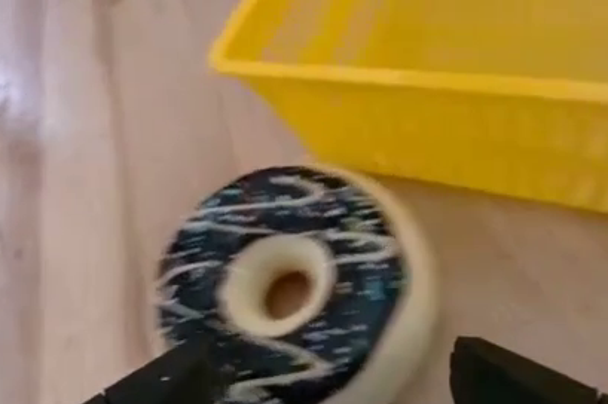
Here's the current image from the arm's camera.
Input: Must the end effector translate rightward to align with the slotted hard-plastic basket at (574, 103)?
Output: yes
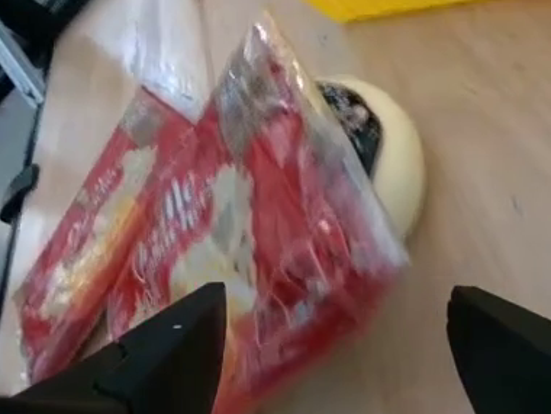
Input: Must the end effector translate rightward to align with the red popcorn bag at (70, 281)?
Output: no
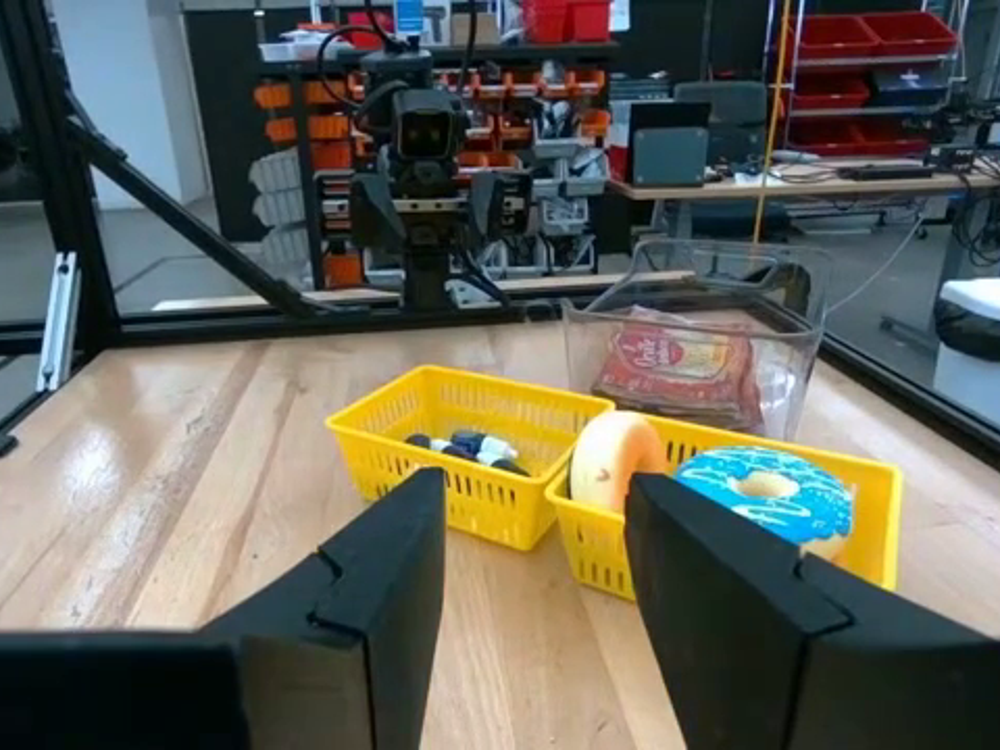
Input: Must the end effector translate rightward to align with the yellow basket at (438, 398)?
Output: no
